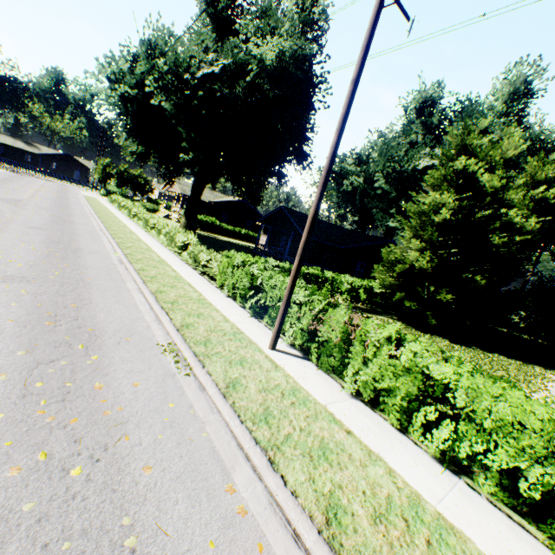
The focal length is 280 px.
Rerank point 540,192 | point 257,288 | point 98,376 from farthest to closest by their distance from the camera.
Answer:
point 540,192, point 257,288, point 98,376

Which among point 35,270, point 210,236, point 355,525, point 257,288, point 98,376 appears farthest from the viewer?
point 210,236

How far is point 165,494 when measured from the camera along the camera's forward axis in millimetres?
3158

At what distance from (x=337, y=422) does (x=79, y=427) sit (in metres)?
4.14

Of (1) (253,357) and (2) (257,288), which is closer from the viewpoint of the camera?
(1) (253,357)

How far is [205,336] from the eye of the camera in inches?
282

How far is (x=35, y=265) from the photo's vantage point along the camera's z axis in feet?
28.6

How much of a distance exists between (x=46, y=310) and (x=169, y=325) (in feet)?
8.72

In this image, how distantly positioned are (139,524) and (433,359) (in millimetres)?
5212

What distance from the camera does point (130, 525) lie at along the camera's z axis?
2775 millimetres

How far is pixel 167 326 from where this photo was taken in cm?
714

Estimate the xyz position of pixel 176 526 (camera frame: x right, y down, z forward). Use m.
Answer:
(-1.05, 2.59, 2.88)

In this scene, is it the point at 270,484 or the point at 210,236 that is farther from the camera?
the point at 210,236

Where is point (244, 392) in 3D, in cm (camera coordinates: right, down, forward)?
(-64, 219, 530)

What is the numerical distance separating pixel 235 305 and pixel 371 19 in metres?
8.88

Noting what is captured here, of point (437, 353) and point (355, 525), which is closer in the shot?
point (355, 525)

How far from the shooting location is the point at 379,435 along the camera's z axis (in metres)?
5.23

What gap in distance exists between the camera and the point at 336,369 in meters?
7.07

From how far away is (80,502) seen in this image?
9.30 feet

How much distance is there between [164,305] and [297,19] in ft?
79.9

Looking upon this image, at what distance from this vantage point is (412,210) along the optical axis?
16594mm

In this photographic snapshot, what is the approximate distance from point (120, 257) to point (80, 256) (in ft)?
6.08

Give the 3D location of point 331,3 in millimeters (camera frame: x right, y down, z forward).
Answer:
(3857, -19534, 19750)
